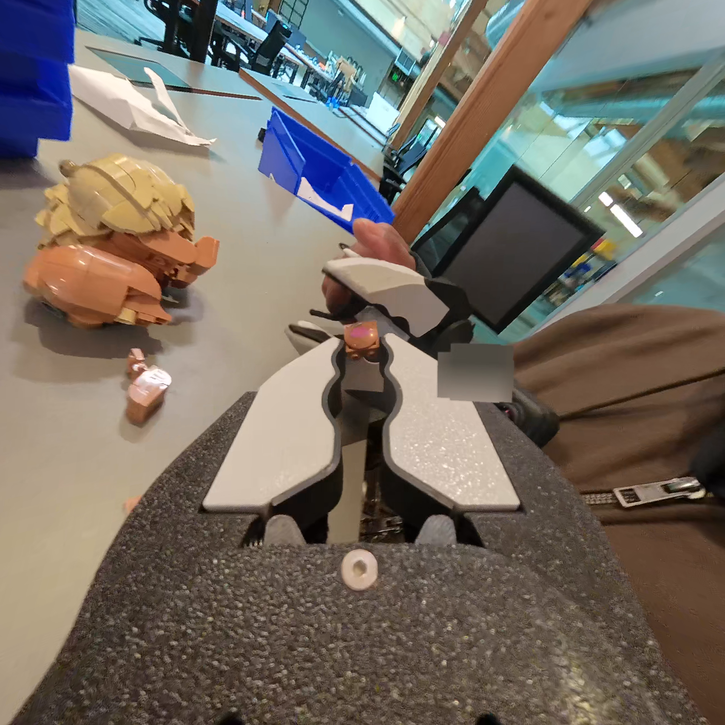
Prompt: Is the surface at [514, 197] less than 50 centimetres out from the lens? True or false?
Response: False.

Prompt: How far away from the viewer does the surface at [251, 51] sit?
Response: 343 centimetres.

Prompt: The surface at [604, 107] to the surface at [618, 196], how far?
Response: 98 centimetres.

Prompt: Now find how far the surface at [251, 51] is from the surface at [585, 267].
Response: 476 centimetres.

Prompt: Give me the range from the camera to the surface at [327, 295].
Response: 23 centimetres.

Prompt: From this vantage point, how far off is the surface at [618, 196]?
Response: 352 centimetres.

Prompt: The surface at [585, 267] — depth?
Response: 396 centimetres.

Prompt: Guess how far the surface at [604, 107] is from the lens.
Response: 343 centimetres.

